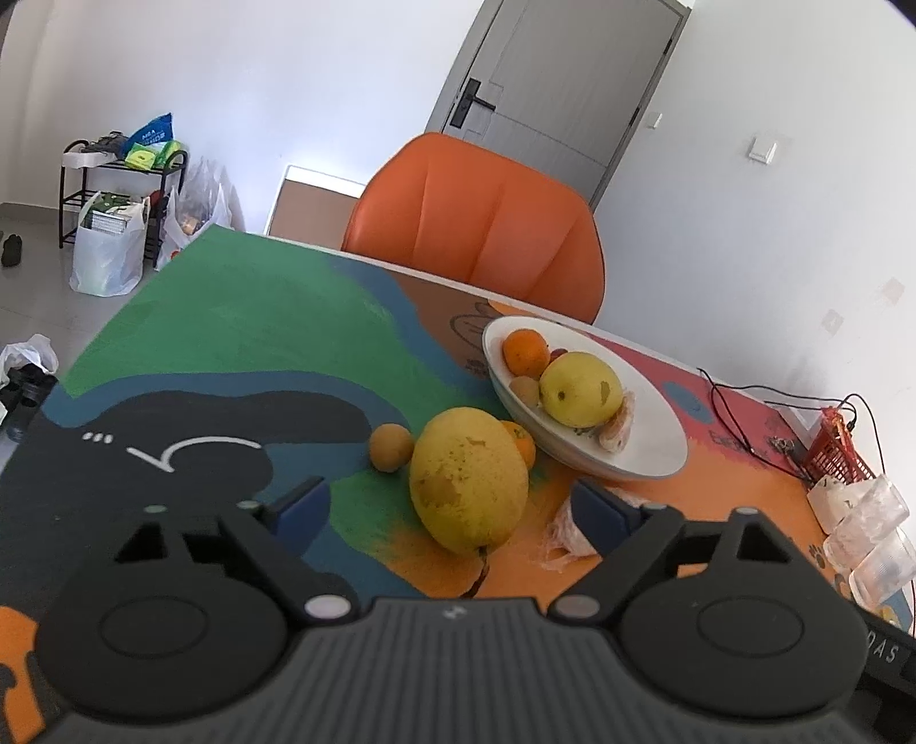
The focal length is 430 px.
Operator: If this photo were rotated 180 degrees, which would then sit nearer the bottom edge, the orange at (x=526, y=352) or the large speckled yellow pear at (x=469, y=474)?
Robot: the orange
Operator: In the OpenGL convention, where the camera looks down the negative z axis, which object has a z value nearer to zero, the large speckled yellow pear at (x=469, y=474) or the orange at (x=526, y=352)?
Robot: the large speckled yellow pear
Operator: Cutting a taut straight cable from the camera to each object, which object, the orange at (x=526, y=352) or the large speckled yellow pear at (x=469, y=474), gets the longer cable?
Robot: the orange
